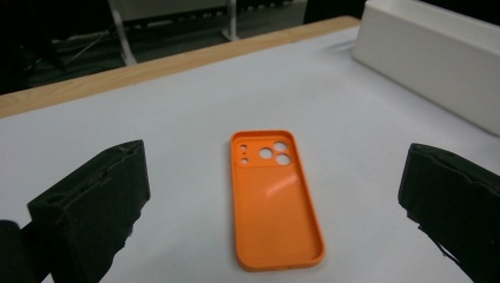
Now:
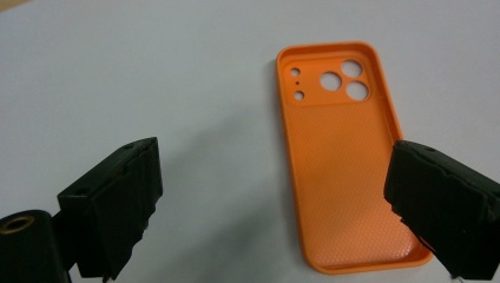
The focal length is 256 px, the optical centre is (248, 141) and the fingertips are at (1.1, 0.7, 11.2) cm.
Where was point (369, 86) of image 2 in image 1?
[291, 157]
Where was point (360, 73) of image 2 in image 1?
[285, 149]
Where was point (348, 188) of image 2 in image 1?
[272, 216]
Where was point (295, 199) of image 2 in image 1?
[234, 223]
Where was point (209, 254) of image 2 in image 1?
[168, 258]
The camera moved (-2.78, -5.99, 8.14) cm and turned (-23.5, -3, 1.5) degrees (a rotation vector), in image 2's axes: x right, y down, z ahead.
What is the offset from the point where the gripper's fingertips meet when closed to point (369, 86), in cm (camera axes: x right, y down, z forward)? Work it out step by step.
In image 1: (291, 157)
Lens distortion: small
Corrected for the turn = (291, 157) rotated by (23.5, 3, -1.5) degrees = (307, 46)
Parallax in x = 307 − 369 = -62 px
Pixels from centre = 307 − 248 = 59 px
Depth = (focal length × move right − pixels from centre × move ahead) / parallax = (256 × (-2.78) − 59 × 8.14) / (-62) = (-711.68 − 480.26) / (-62) = -1191.94 / (-62) = 19.2 cm
Right of the camera = (x − centre x) × depth / focal length = (369 − 248) × 19.2 / 256 = 9.1 cm
Down from the camera = (y − centre y) × depth / focal length = (86 − 141) × 19.2 / 256 = -4.1 cm
Offset = (right, down, depth) − fingertips = (9.1, -4.1, 19.2) − (1.1, 0.7, 11.2) = (8.0, -4.8, 8.0) cm
Between the fingers? no
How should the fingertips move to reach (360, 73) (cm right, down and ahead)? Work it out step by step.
In image 1: (285, 149)
Lens distortion: small
Corrected for the turn = (285, 149) rotated by (23.5, 3, -1.5) degrees = (301, 37)
Parallax in x = 301 − 360 = -59 px
Pixels from centre = 301 − 248 = 53 px
Depth = (focal length × move right − pixels from centre × move ahead) / parallax = (256 × (-2.78) − 53 × 8.14) / (-59) = (-711.68 − 431.42) / (-59) = -1143.1 / (-59) = 19.4 cm
Right of the camera = (x − centre x) × depth / focal length = (360 − 248) × 19.4 / 256 = 8.5 cm
Down from the camera = (y − centre y) × depth / focal length = (73 − 141) × 19.4 / 256 = -5.2 cm
Offset = (right, down, depth) − fingertips = (8.5, -5.2, 19.4) − (1.1, 0.7, 11.2) = (7.4, -5.9, 8.2) cm
Between the fingers? no
